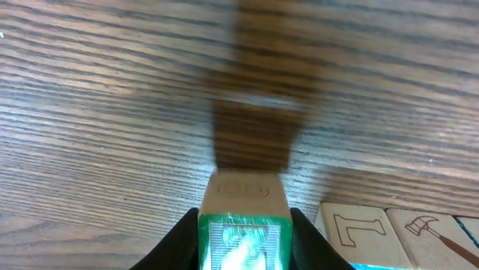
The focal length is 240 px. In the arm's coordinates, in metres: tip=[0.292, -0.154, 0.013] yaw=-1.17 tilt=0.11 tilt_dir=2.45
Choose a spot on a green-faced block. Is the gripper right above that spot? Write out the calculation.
Green-faced block: at (243, 224)
Going straight down, the gripper lands at: (237, 221)
Offset right in the picture ≈ 0.004 m
Offset up in the picture ≈ 0.014 m
Picture right, in the arm's axes = (cos(yaw), sin(yaw)) = (cos(-1.17), sin(-1.17)) = (0.390, -0.921)
Picture up, in the arm's axes = (-sin(yaw), cos(yaw)) = (0.921, 0.390)
Move = offset right * picture right + offset up * picture up = 0.004 * (0.390, -0.921) + 0.014 * (0.921, 0.390) = (0.014, 0.002) m
Goal = tip + move = (0.292, -0.154) + (0.014, 0.002) = (0.306, -0.152) m
Distance to move = sqrt(0.014^2 + 0.002^2) = 0.014 m
Lined up (within 0.02 m)? 0.014 < 0.02, so yes
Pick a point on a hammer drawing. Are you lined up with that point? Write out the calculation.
Hammer drawing: at (432, 229)
Going straight down, the gripper lands at: (237, 221)
Offset right in the picture ≈ 0.082 m
Offset up in the picture ≈ -0.008 m
Picture right, in the arm's axes = (cos(yaw), sin(yaw)) = (cos(-1.17), sin(-1.17)) = (0.390, -0.921)
Picture up, in the arm's axes = (-sin(yaw), cos(yaw)) = (0.921, 0.390)
Move = offset right * picture right + offset up * picture up = 0.082 * (0.390, -0.921) + (-0.008) * (0.921, 0.390) = (0.025, -0.079) m
Goal = tip + move = (0.292, -0.154) + (0.025, -0.079) = (0.317, -0.233) m
Distance to move = sqrt(0.025^2 + (-0.079)^2) = 0.083 m
Lined up (within 0.02 m)? 0.083 >= 0.02, so no
